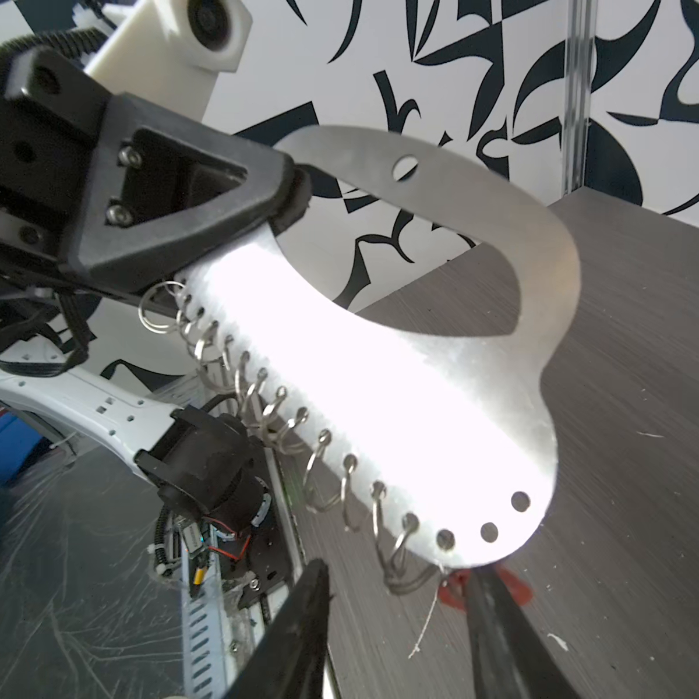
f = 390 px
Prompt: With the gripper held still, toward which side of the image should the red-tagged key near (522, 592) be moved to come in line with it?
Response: left

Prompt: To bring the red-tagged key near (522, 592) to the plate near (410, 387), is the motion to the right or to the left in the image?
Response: left

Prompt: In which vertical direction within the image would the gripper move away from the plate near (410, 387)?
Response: down

